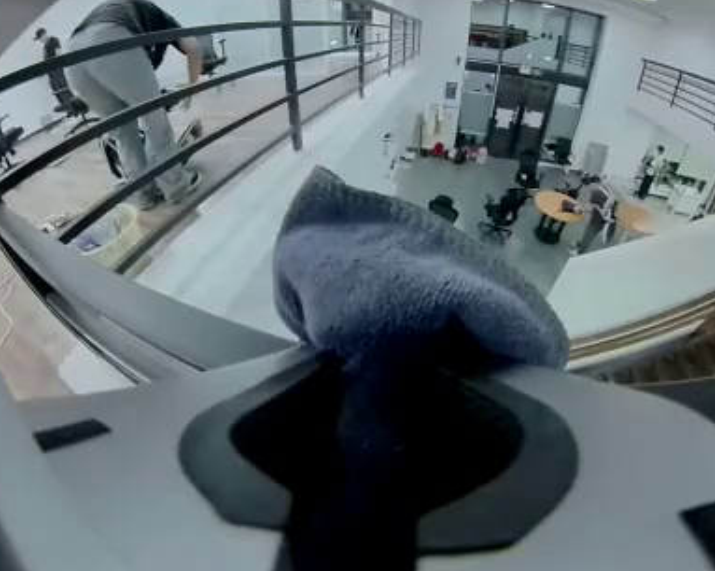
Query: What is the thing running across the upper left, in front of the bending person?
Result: a dark metal railing
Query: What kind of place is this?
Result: a bright indoor office with an upper level
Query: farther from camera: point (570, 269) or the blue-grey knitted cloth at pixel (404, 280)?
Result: point (570, 269)
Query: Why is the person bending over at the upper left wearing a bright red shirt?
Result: The shirt of the person bending over is actually dark, not bright red.
